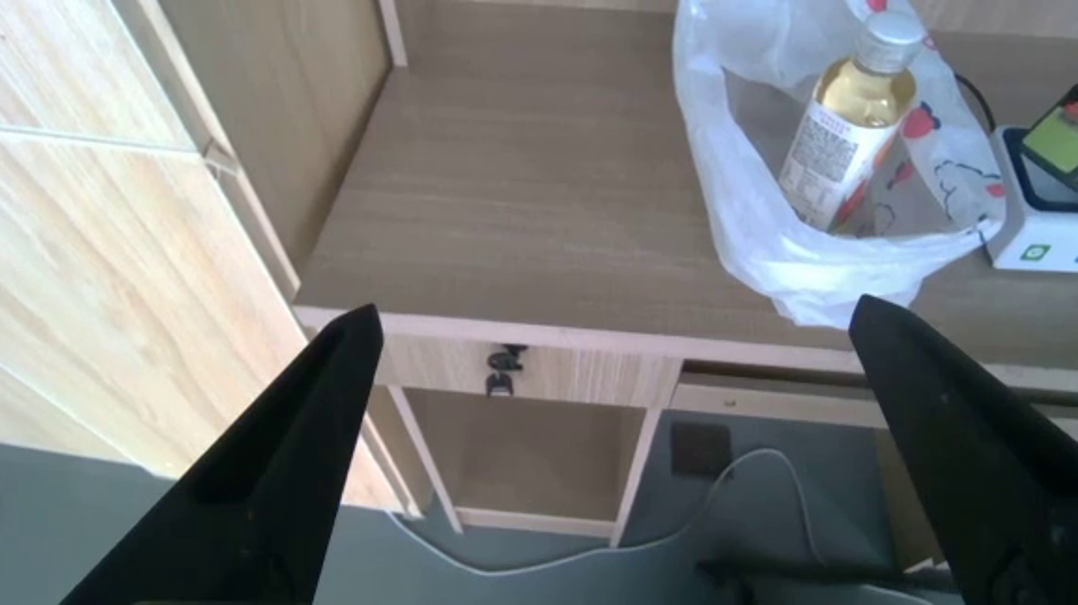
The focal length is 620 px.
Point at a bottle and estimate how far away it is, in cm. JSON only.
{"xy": [865, 86], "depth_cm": 40.6}
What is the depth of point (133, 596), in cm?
7.0
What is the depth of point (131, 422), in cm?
84.3
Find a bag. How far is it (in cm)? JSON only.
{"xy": [757, 47], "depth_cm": 55.4}
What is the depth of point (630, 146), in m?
0.573
